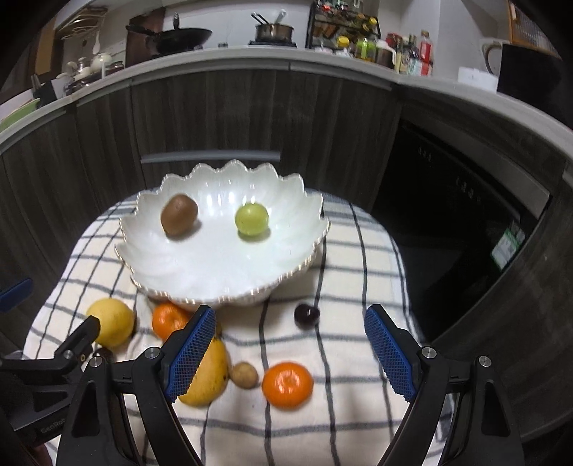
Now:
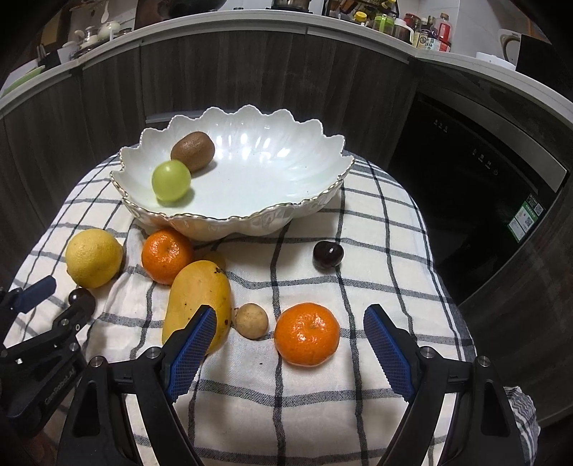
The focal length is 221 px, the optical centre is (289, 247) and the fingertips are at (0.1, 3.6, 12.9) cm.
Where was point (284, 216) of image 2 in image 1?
[265, 293]
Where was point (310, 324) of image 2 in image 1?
[288, 378]
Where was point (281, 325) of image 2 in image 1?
[266, 379]
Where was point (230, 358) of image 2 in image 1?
[229, 402]
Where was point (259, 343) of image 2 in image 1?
[251, 391]
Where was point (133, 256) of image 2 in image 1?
[144, 319]
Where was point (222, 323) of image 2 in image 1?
[221, 378]
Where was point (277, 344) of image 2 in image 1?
[264, 392]
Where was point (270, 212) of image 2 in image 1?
[252, 293]
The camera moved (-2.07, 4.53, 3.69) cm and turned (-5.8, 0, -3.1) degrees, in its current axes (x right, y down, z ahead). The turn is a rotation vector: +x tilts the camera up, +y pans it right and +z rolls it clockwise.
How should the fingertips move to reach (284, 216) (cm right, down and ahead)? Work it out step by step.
In image 1: (265, 293)
Lens distortion: small
Without the rotation = (265, 293) rotated by (5.8, 0, 3.1) degrees = (264, 269)
Disparity in y = 269 - 216 = 53 px
Pixels from centre = 269 - 247 = 22 px
Depth = (focal length × move down - pixels from centre × move ahead) / disparity = (221 × 4.53 - 22 × 3.69) / 53 = (1001.13 - 81.18) / 53 = 919.95 / 53 = 17.4 cm
Right of the camera = (x - centre x) × depth / focal length = (284 - 289) × 17.4 / 221 = -0.4 cm
Down from the camera = (y - centre y) × depth / focal length = (216 - 247) × 17.4 / 221 = -2.4 cm
From the fingertips = (right, down, depth) - fingertips = (-0.4, -2.4, 17.4) - (0.1, 3.6, 12.9) = (-0.5, -6.0, 4.5) cm
If I closed now, would that point be between the fingertips? no
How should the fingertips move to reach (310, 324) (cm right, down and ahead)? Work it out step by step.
In image 1: (288, 378)
Lens distortion: too large to triangulate
Depth by eye ≈ 13.8 cm
Right of the camera ≈ 1.4 cm
Down from the camera ≈ 5.0 cm
From the fingertips = (right, down, depth) - fingertips = (1.4, 5.0, 13.8) - (0.1, 3.6, 12.9) = (1.3, 1.4, 0.9) cm
If I closed now, would that point be between the fingertips? maybe
